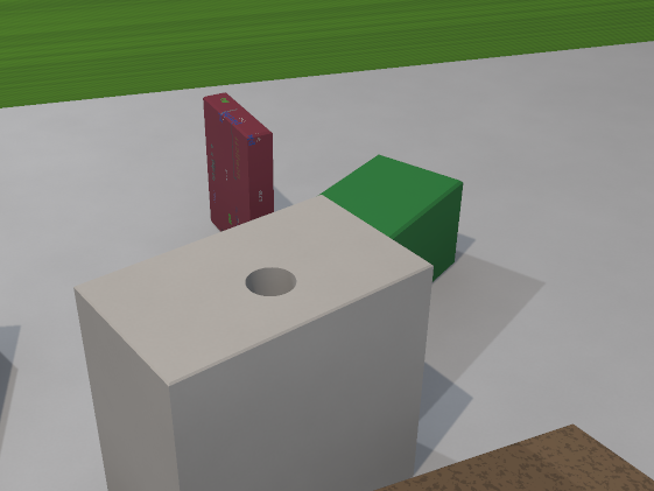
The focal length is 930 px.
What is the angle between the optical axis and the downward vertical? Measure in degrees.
58°.
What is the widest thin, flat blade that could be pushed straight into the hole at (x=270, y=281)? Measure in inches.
0.5 inches.
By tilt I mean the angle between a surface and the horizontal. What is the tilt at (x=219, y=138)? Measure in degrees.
90°.
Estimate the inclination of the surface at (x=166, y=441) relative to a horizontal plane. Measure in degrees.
90°.
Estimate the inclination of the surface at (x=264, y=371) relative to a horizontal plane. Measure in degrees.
90°.
